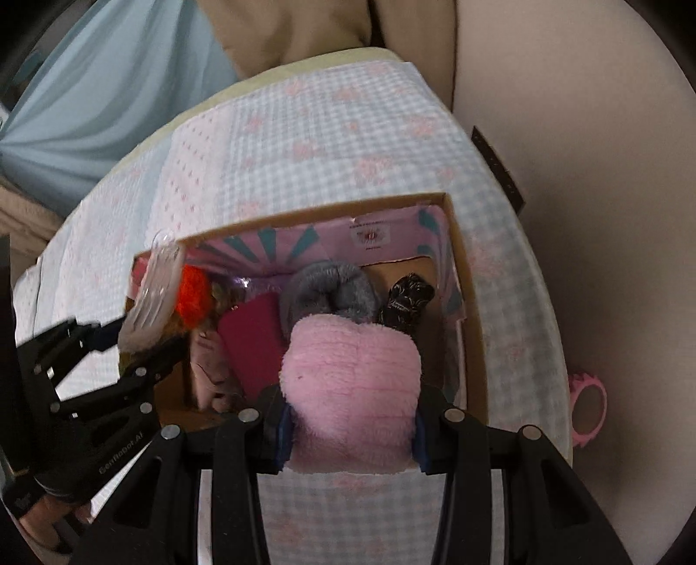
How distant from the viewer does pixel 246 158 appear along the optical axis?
310 millimetres

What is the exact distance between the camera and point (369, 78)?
31.7 centimetres

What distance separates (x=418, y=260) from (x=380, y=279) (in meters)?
0.036

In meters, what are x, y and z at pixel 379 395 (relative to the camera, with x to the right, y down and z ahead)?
(0.010, 0.033, 0.084)

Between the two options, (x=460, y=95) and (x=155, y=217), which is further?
(x=460, y=95)

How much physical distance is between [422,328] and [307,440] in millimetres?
143

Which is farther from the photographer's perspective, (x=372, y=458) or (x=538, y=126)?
(x=538, y=126)

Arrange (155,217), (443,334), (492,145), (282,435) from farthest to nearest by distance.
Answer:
(492,145) → (155,217) → (443,334) → (282,435)

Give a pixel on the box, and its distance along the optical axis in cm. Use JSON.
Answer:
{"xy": [305, 213], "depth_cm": 16.2}

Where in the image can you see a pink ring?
(587, 413)

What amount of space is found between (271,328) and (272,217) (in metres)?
0.078

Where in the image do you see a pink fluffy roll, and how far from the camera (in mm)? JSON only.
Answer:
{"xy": [353, 365], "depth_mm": 90}

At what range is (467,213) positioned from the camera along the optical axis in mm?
226

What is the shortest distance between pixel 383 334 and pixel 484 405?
6.7cm

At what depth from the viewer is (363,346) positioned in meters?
0.095

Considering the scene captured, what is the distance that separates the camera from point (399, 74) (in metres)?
0.308

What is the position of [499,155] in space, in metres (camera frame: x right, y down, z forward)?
(0.290, -0.269, 0.401)

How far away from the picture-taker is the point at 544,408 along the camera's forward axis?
162 millimetres

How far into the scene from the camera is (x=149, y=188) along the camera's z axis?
1.170 ft

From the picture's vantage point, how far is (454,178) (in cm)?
23.8
